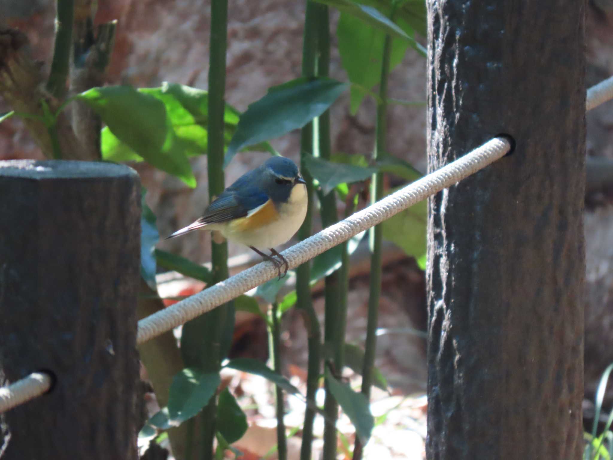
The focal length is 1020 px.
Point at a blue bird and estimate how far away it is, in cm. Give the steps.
Position in the image: (259, 209)
Endpoints: (166, 238), (306, 186)
Size in the image = √((306 − 166)² + (238 − 186)²) = 149 px
Actual size ≈ 13.7 cm
Depth = focal length × actual size / size in the image = 1020 × 13.7 / 149 = 93.8 cm
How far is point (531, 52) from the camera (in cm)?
74.0
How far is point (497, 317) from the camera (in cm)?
75.4
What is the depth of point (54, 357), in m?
0.609
